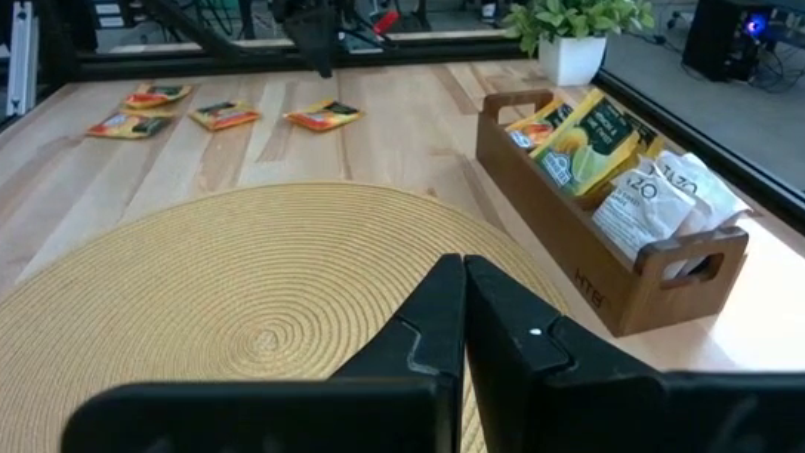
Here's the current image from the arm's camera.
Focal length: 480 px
Please work out how wide the white sachet at [645, 207] is.
(A) 4.3 centimetres
(B) 6.7 centimetres
(C) 15.8 centimetres
(D) 10.3 centimetres
Answer: A
